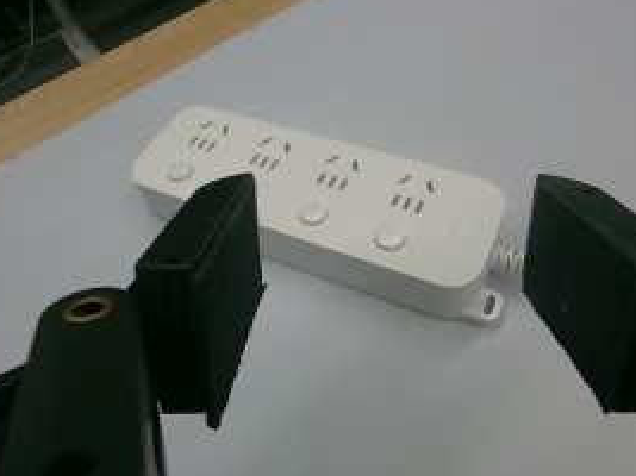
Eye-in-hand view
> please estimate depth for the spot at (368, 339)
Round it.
About 26cm
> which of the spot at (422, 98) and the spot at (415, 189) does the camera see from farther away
The spot at (422, 98)
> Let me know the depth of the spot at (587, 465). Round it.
About 21cm
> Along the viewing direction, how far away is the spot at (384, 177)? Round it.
About 27cm
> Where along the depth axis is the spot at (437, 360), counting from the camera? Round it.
About 24cm
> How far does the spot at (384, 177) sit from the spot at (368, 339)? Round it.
About 9cm
